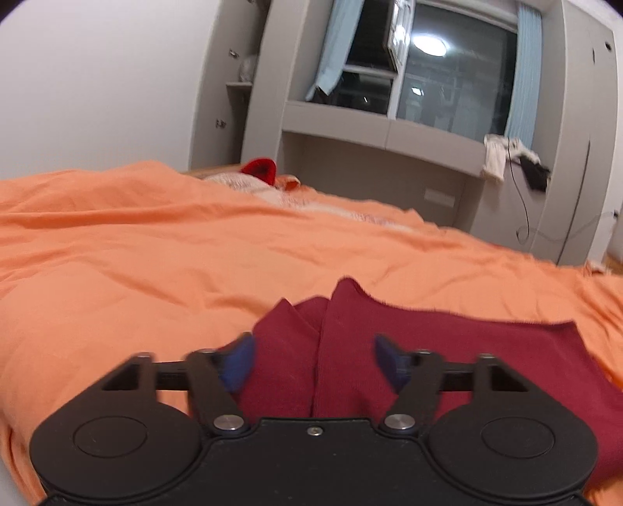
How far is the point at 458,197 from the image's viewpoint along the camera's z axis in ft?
6.895

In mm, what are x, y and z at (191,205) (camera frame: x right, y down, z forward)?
(-223, -113, 468)

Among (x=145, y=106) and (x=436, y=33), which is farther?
(x=436, y=33)

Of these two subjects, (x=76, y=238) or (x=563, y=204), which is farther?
(x=563, y=204)

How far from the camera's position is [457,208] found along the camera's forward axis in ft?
6.993

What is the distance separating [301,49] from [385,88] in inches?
34.80

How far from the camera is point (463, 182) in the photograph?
204.4cm

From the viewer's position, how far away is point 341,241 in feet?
1.651

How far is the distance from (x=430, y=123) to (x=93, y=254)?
2.658m

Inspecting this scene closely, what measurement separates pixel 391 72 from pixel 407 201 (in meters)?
1.162

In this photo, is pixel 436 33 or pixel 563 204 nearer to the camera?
pixel 563 204

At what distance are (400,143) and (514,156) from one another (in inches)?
30.29

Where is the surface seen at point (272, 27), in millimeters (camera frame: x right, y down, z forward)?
(-328, -1716, 1501)

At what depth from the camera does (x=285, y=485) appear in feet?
0.147

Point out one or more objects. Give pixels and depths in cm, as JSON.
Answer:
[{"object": "orange bedsheet", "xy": [136, 253], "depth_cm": 31.2}, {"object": "dark red garment", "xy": [433, 331], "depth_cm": 28.9}, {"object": "pale patterned cloth", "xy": [249, 181], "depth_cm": 96.1}]

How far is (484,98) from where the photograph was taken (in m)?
1.995

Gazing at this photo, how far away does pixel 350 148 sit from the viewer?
2.181m

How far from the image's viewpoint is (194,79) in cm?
148.3
